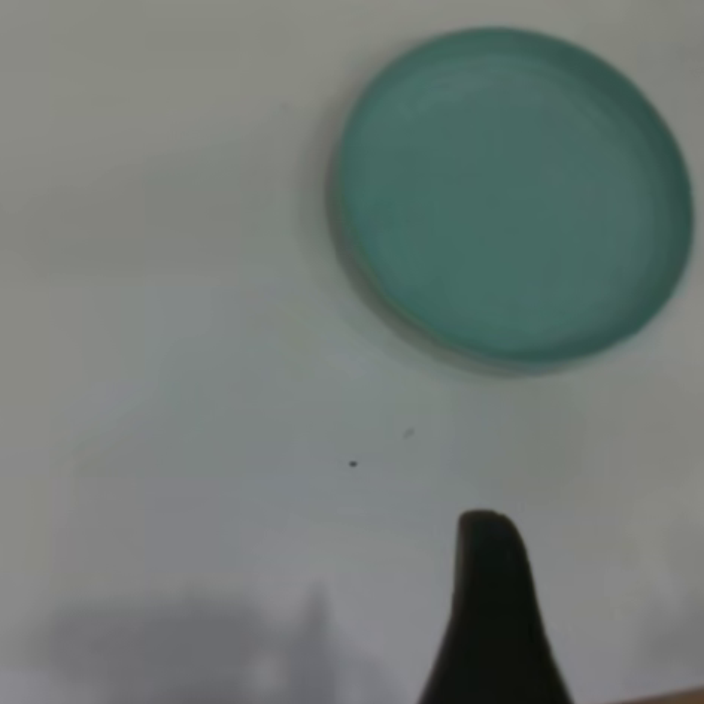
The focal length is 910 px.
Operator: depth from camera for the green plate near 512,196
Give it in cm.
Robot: about 52.1cm
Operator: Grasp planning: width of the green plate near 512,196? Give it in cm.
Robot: about 20.3cm
